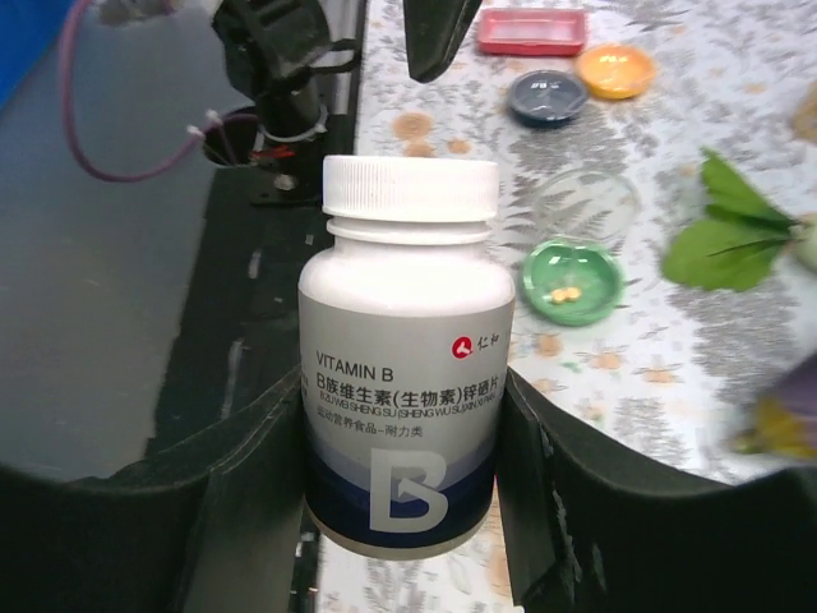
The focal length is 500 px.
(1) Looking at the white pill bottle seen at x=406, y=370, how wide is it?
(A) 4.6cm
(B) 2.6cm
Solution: A
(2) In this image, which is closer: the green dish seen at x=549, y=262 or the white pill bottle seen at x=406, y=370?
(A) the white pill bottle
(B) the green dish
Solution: A
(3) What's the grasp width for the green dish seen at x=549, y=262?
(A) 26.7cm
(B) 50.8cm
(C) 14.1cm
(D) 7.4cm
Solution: D
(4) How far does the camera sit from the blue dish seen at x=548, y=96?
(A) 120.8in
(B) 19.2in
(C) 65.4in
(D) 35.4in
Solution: B
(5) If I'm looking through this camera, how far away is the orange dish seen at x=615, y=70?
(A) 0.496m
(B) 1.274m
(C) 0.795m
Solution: A
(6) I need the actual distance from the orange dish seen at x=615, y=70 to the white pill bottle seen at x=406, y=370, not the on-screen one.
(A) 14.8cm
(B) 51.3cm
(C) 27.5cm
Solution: B
